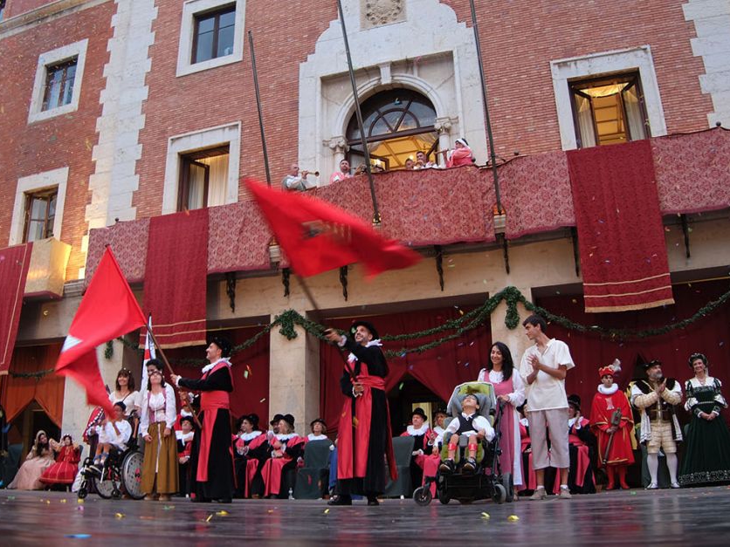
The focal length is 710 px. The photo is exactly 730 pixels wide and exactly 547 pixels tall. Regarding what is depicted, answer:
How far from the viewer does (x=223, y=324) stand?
1341cm

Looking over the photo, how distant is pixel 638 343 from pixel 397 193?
4.45m

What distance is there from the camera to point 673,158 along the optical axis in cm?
1086

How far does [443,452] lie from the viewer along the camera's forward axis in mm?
7249

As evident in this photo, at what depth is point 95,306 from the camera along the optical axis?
8.64 meters

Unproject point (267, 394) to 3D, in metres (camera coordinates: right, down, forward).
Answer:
(-1.80, 2.24, 12.95)

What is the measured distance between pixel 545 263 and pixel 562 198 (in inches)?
43.0

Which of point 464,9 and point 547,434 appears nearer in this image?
point 547,434

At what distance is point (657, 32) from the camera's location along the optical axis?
12.4 meters

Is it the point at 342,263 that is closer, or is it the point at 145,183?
the point at 342,263

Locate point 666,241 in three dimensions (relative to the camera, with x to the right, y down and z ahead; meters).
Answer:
(4.59, -0.49, 11.10)

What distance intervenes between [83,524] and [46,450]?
1194 centimetres

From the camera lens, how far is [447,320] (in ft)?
41.0

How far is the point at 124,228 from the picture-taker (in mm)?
13758

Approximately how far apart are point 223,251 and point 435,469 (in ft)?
18.4

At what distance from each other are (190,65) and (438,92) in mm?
5735

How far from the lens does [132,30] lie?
53.7ft

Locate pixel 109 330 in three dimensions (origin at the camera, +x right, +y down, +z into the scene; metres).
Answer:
(-3.09, 0.69, 8.38)

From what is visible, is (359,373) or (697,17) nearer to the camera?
(359,373)

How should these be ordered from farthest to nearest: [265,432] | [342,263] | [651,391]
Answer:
[265,432] > [651,391] > [342,263]

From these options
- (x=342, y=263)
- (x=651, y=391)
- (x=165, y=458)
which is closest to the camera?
(x=342, y=263)

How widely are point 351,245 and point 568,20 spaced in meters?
8.68

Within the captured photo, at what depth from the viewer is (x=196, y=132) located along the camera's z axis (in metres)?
14.7
